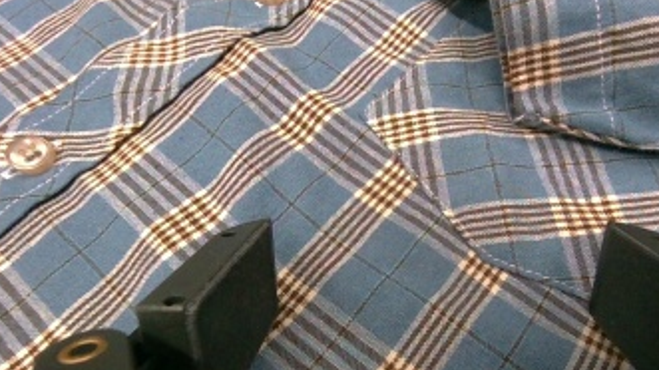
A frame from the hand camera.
3D dist the chest pocket at (x=570, y=199) to the button at (x=32, y=154) = 15 centimeters
